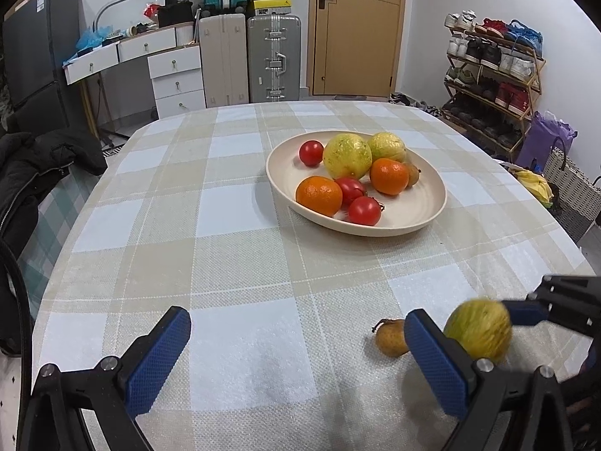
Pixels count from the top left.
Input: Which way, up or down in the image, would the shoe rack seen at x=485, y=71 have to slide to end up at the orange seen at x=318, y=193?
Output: down
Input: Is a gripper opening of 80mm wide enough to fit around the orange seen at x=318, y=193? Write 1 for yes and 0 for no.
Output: 1
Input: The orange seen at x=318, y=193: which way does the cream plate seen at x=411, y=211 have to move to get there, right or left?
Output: left
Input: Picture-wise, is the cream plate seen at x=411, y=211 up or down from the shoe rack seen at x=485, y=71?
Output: down
